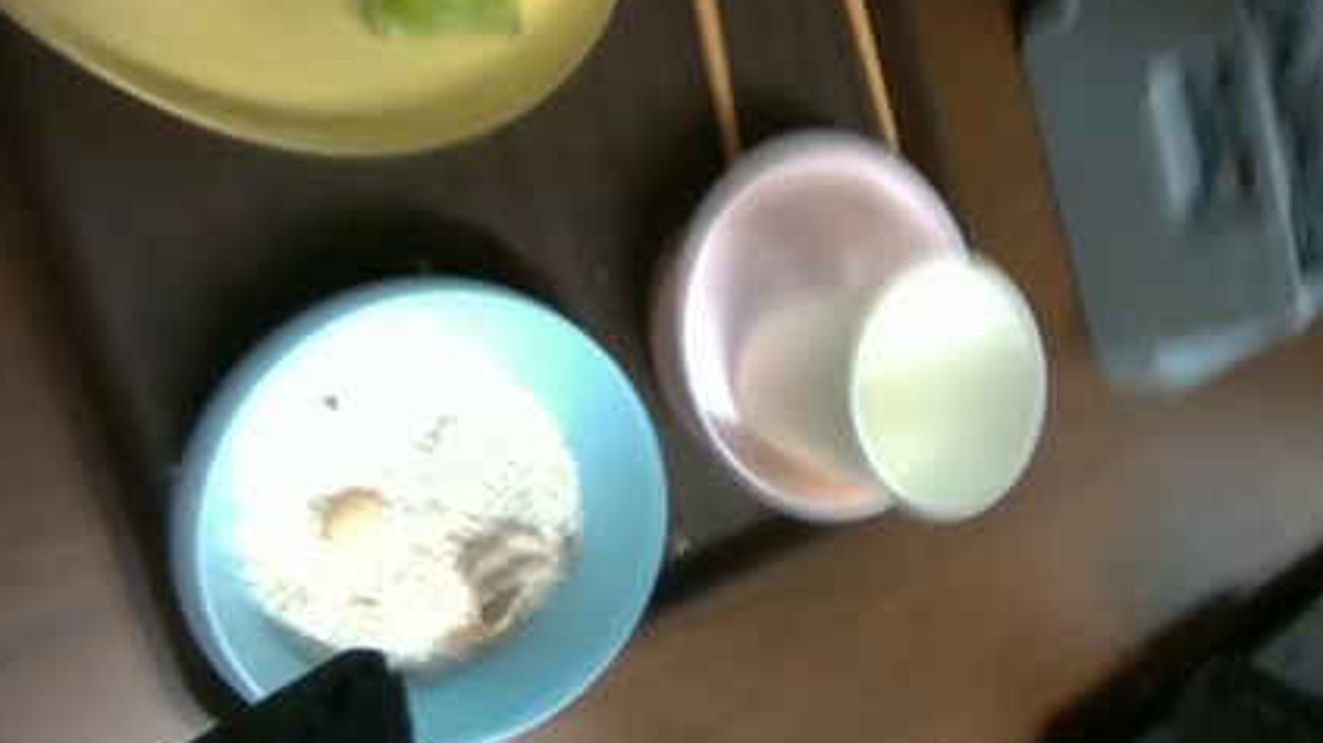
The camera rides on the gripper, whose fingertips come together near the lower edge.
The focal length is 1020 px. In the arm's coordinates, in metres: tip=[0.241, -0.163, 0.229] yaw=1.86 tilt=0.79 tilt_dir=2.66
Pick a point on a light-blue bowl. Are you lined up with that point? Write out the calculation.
Light-blue bowl: pixel (377, 327)
Where the gripper would land if lowered straight down: (321, 527)
Gap right in the picture ≈ 0.009 m
Gap up in the picture ≈ 0.054 m
Picture right, in the arm's axes = (cos(yaw), sin(yaw)) = (cos(1.86), sin(1.86)) = (-0.285, 0.958)
Picture up, in the arm's axes = (-sin(yaw), cos(yaw)) = (-0.958, -0.285)
Move = gap right × picture right + gap up × picture up = 0.009 × (-0.285, 0.958) + 0.054 × (-0.958, -0.285) = (-0.054, -0.007) m
Target = tip + move = (0.241, -0.163) + (-0.054, -0.007) = (0.187, -0.170) m
Length of the move = √((-0.054)² + (-0.007)²) = 0.054 m
Lined up (within 0.02 m)? 0.054 ≥ 0.02, so no
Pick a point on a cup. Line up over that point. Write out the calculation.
Cup: pixel (863, 352)
Where the gripper would land if lowered straight down: (321, 527)
Gap right in the picture ≈ 0.139 m
Gap up in the picture ≈ 0.050 m
Picture right, in the arm's axes = (cos(yaw), sin(yaw)) = (cos(1.86), sin(1.86)) = (-0.285, 0.958)
Picture up, in the arm's axes = (-sin(yaw), cos(yaw)) = (-0.958, -0.285)
Move = gap right × picture right + gap up × picture up = 0.139 × (-0.285, 0.958) + 0.050 × (-0.958, -0.285) = (-0.088, 0.119) m
Target = tip + move = (0.241, -0.163) + (-0.088, 0.119) = (0.153, -0.044) m
Length of the move = √((-0.088)² + 0.119²) = 0.148 m
Lined up already (within 0.02 m)? 0.148 ≥ 0.02, so no
